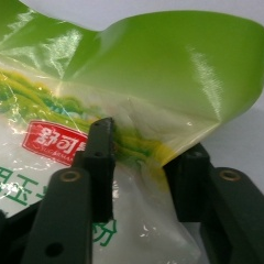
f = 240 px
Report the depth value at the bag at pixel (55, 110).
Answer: 114 mm
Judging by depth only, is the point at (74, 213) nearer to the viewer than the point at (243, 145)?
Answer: yes
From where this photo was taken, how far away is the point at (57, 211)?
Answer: 59 mm
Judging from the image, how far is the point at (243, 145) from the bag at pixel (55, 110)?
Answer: 87 mm
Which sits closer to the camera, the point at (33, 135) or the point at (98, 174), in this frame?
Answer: the point at (98, 174)
